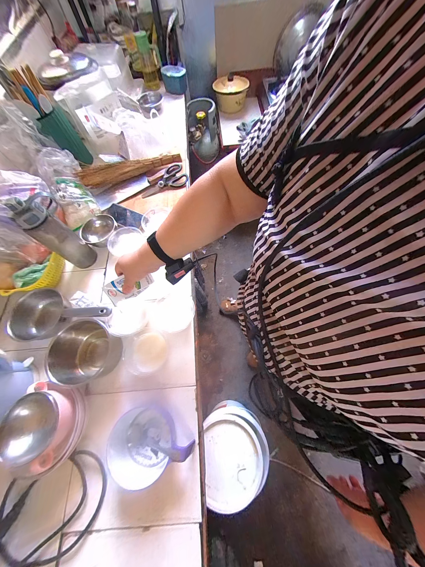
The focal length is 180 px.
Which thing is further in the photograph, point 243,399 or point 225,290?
point 225,290

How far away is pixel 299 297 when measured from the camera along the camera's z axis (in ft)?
0.599

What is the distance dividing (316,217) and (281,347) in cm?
16.6

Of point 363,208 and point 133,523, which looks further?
point 133,523

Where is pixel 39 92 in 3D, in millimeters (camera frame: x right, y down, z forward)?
(-596, -657, 628)

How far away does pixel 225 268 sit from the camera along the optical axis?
1.540 m

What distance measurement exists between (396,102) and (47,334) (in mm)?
784

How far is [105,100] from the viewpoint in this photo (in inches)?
29.31

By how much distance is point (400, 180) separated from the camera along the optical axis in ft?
0.391

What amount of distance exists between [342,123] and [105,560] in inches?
30.93

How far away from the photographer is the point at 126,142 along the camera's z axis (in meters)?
0.775

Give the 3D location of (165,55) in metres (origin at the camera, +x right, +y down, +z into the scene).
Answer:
(-0.344, -1.656, 1.323)

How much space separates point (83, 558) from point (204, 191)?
0.757 m

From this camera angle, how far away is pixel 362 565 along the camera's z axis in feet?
2.870

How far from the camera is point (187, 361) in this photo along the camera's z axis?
502 millimetres

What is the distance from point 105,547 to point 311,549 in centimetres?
118.8

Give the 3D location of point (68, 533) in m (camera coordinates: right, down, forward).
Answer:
(-0.303, 0.527, 0.385)

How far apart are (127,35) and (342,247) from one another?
5.481ft

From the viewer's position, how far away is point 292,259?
0.583ft

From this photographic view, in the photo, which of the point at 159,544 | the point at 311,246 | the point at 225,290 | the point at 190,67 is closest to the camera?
the point at 311,246

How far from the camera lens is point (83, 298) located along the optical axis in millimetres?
537

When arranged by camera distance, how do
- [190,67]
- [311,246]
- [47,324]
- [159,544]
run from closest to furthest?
[311,246] → [159,544] → [47,324] → [190,67]

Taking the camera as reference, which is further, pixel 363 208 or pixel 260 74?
pixel 260 74
